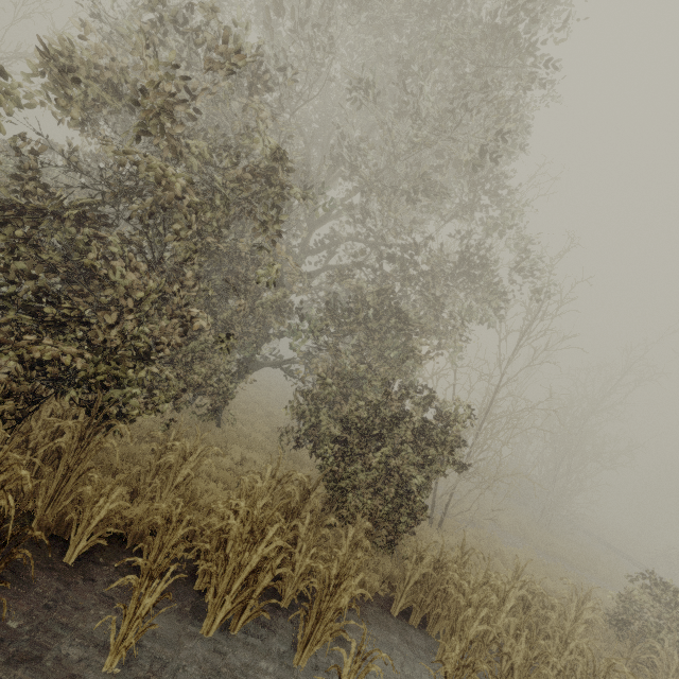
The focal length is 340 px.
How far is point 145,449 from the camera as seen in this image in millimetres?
7664

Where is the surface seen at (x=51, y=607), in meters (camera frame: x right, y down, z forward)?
(-3.29, 3.06, 3.88)

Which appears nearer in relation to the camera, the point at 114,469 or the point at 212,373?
the point at 114,469

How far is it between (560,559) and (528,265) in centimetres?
1757

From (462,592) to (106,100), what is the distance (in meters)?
10.4

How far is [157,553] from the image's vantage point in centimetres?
463

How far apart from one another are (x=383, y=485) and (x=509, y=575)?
10.6ft

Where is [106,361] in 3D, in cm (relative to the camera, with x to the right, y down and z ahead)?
(-314, 29, 458)

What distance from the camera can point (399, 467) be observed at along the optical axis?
712cm

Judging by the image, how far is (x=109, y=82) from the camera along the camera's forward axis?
4980 millimetres

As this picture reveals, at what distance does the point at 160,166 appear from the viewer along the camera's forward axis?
4.17 m

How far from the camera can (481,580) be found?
6.10 meters

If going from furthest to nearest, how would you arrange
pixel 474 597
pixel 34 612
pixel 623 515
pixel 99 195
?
pixel 623 515, pixel 99 195, pixel 474 597, pixel 34 612

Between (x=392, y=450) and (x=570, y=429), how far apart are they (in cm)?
2310

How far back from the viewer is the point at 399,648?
5.89 meters

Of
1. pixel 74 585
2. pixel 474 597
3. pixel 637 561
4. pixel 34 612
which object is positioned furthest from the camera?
pixel 637 561

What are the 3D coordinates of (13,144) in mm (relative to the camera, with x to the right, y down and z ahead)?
(-4358, -2601, 4535)

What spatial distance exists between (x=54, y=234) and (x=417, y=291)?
886 centimetres

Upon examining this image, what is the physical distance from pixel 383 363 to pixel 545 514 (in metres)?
21.6

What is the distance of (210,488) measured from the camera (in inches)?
275

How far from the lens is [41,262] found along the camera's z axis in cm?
486

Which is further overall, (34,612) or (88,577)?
(88,577)

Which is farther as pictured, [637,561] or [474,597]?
[637,561]
